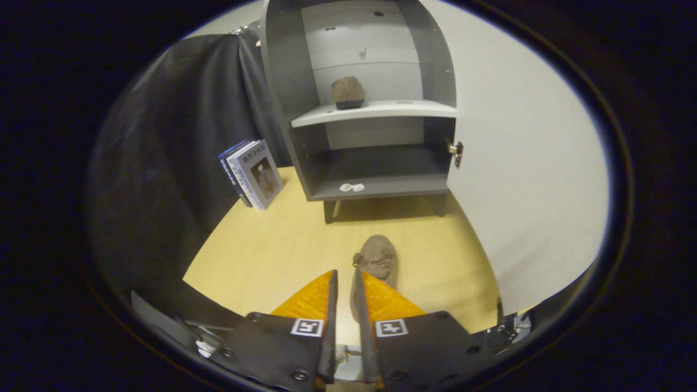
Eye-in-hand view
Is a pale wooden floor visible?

Yes

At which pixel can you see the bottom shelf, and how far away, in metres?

(392, 187), 0.177 m

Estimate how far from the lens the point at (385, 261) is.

Roughly 0.138 m

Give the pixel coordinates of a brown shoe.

(377, 260)

